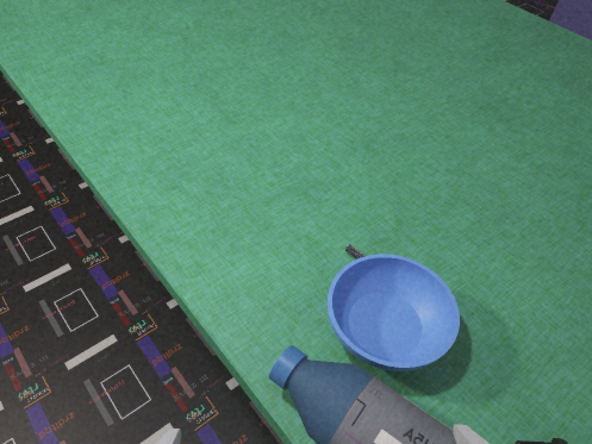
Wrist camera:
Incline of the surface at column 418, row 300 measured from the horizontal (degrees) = 43
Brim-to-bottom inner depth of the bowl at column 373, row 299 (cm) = 2.9
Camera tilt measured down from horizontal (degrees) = 48
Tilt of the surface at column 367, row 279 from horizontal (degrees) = 50
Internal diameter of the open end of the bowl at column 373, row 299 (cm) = 9.6
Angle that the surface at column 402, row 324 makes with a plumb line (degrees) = 90
